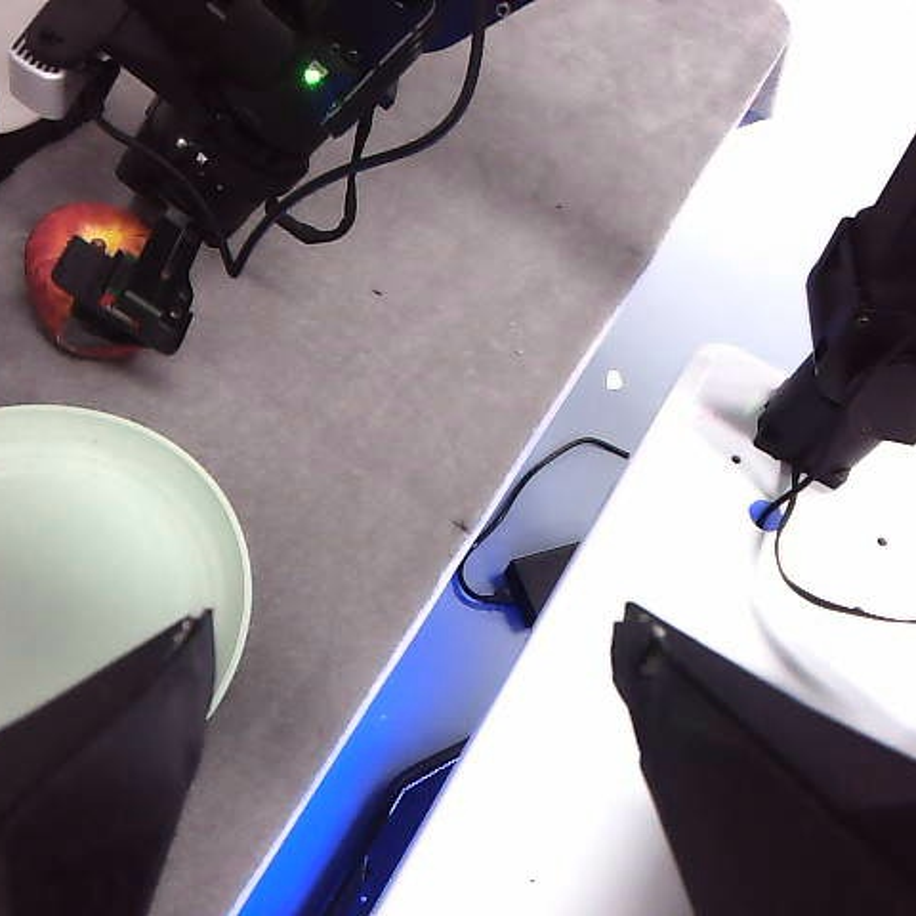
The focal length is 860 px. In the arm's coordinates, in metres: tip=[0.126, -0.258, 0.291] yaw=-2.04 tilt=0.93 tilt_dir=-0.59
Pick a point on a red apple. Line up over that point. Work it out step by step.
Red apple: pixel (121, 229)
Where the gripper would land: (316, 876)
Gap right in the picture ≈ -0.120 m
Gap up in the picture ≈ 0.288 m
Picture right, in the arm's axes = (cos(yaw), sin(yaw)) = (cos(-2.04), sin(-2.04)) = (-0.452, -0.892)
Picture up, in the arm's axes = (-sin(yaw), cos(yaw)) = (0.892, -0.452)
Move = gap right × picture right + gap up × picture up = -0.120 × (-0.452, -0.892) + 0.288 × (0.892, -0.452) = (0.311, -0.023) m
Target = tip + move = (0.126, -0.258) + (0.311, -0.023) = (0.437, -0.281) m
Length of the move = √(0.311² + (-0.023)²) = 0.312 m
Lined up before moving (within 0.02 m)? 0.312 ≥ 0.02, so no
